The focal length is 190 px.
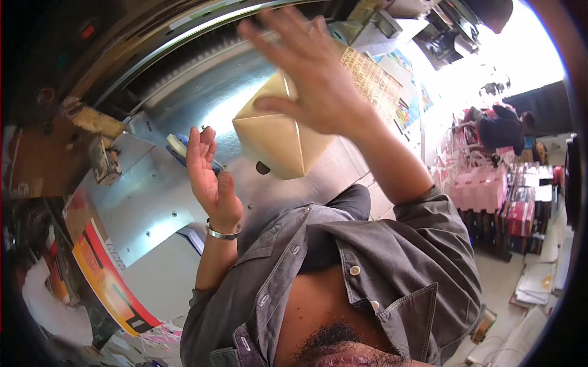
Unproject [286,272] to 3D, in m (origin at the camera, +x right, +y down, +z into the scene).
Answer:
(-0.003, 0.103, 0.202)

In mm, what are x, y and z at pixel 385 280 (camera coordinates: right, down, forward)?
(100, 100, 160)

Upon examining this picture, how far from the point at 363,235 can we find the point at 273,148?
0.682 feet

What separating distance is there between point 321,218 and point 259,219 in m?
0.283

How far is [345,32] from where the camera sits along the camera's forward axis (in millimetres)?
493

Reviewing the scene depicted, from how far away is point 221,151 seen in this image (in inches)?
19.47

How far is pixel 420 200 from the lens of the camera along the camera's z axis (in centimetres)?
24.9

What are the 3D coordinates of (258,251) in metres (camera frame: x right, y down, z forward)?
(-0.045, 0.100, 0.268)

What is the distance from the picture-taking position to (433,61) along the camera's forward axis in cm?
111.1

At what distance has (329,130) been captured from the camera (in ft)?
0.711

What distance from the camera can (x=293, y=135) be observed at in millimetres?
318

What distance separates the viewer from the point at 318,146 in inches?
12.98

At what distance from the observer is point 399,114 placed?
0.572 m

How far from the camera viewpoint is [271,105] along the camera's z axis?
7.40 inches
